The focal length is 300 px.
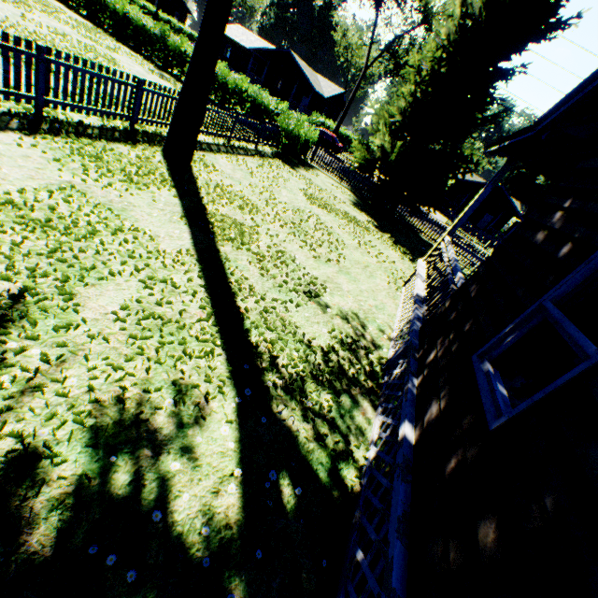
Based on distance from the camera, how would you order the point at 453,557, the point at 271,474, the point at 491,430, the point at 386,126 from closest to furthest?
1. the point at 453,557
2. the point at 491,430
3. the point at 271,474
4. the point at 386,126

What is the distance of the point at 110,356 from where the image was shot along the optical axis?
10.9ft

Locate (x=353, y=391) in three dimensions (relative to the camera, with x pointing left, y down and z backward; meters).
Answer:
(-0.89, 1.49, -4.85)

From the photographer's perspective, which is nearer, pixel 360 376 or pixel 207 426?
pixel 207 426

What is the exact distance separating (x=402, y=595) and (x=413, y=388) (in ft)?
7.08

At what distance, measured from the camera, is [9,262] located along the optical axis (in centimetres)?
355

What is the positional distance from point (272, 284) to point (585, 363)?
4922 millimetres

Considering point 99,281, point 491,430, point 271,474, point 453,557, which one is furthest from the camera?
point 99,281

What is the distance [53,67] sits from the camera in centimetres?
974

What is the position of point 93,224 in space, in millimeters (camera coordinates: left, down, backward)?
(3256, -1179, -4746)

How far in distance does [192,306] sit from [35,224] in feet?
8.02

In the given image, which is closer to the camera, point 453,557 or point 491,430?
point 453,557

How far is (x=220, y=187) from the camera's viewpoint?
348 inches

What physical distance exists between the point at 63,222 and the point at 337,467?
5214 mm

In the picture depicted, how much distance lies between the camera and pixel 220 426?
3324 mm

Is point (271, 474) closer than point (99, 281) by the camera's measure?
Yes

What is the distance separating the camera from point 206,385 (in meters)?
3.63

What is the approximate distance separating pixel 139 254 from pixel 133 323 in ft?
4.93

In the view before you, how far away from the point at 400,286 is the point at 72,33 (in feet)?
67.0

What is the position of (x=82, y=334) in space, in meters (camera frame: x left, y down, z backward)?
(2.43, 0.39, -3.37)

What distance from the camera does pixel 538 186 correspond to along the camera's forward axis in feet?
171

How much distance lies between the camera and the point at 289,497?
10.2 feet

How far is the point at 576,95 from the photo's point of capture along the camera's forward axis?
3.81m
